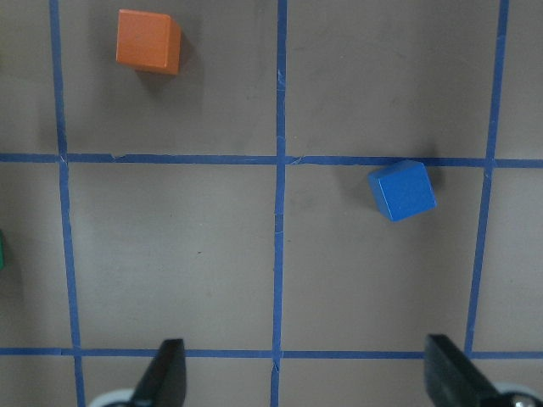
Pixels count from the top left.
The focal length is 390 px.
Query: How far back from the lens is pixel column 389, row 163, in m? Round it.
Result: Somewhere near 0.45 m.
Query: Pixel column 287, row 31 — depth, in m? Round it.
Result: I'd estimate 0.42 m.
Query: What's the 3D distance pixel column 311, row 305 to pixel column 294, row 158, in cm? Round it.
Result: Straight line: 18 cm.
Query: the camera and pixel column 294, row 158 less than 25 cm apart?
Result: No
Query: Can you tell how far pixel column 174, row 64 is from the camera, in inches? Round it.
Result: Roughly 16 in from the viewpoint.
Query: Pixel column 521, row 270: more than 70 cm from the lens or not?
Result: No
